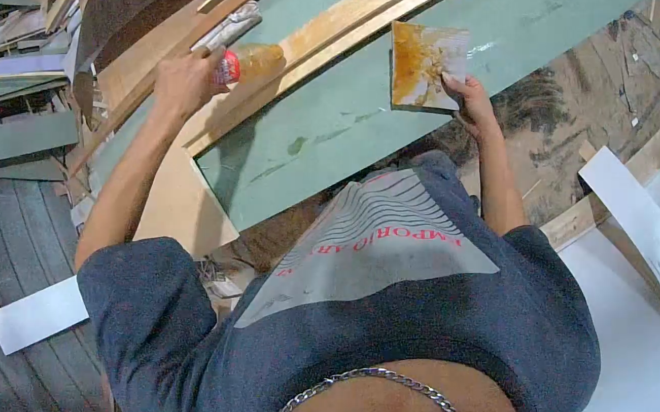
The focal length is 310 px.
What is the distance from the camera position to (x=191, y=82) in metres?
0.361

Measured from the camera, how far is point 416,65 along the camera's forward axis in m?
0.471

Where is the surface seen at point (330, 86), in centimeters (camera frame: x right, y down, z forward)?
(0.4, -23.1, 57.8)

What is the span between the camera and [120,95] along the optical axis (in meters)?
0.770

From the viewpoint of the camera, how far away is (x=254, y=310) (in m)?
0.268

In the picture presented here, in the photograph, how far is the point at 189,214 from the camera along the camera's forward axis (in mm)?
698

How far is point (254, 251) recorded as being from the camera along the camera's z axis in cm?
164.8

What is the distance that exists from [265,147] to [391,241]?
1.424 ft

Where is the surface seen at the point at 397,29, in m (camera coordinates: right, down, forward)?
(0.121, -0.283, 0.446)

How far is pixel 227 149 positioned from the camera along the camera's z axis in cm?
67.7

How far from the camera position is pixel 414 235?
30.1 cm

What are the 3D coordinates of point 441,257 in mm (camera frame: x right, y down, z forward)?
(98, 47, 261)

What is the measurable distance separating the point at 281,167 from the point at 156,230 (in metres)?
0.429

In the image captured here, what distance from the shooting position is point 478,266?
0.795ft

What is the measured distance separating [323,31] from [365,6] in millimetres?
92
